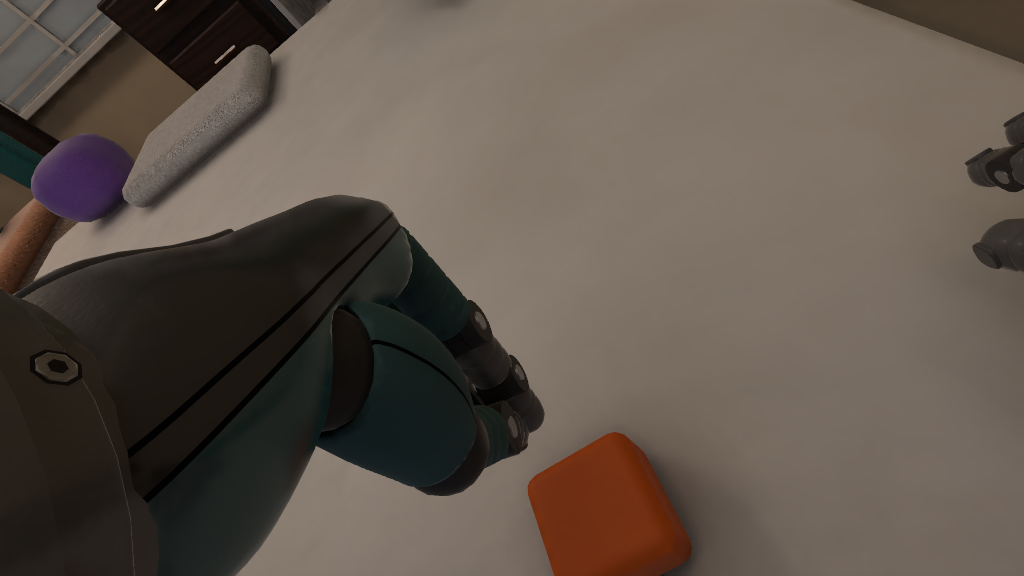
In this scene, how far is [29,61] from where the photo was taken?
3311 millimetres

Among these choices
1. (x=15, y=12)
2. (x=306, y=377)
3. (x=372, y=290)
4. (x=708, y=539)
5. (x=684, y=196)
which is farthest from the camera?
(x=15, y=12)

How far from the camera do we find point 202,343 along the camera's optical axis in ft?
0.20

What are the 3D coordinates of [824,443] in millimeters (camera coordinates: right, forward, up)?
(145, 235, -72)

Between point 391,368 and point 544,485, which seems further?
point 544,485

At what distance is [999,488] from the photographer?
0.649 feet

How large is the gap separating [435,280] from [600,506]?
0.15 metres

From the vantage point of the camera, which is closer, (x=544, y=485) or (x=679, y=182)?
(x=544, y=485)

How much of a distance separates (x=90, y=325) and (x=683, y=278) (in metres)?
0.30

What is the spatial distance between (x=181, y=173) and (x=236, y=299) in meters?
1.18

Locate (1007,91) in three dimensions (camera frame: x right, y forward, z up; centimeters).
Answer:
(27.0, 27.6, 10.7)

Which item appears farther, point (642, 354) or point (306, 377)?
point (642, 354)

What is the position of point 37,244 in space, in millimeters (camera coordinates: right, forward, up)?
(-2157, 2300, 198)

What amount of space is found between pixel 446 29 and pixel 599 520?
71.3cm

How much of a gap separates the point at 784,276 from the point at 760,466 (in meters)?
0.11

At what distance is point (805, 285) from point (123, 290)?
0.984 feet

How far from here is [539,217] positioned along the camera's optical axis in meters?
0.42

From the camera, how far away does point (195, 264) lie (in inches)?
2.73

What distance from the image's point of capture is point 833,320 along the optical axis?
26.1 centimetres

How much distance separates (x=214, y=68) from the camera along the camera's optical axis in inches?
117.70

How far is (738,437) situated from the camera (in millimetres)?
255

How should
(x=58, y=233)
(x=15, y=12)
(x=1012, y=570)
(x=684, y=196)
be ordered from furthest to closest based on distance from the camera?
(x=15, y=12), (x=58, y=233), (x=684, y=196), (x=1012, y=570)

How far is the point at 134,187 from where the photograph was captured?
1.03 m
